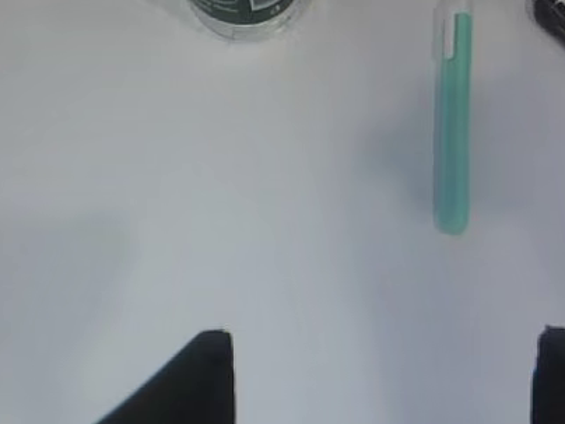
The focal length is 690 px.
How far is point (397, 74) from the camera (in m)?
0.365
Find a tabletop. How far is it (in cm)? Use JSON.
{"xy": [134, 237], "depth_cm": 33.5}
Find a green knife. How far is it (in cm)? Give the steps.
Pixel: (453, 116)
Edge pixels: (450, 234), (454, 10)
Size in the image = √((454 - 450)² + (234 - 10)²) = 224 px
True size ≈ 12.1 cm
Depth = focal length × true size / size in the image = 690 × 12.1 / 224 = 37.3 cm
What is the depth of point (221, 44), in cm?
35.9
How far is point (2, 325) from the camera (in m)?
0.321
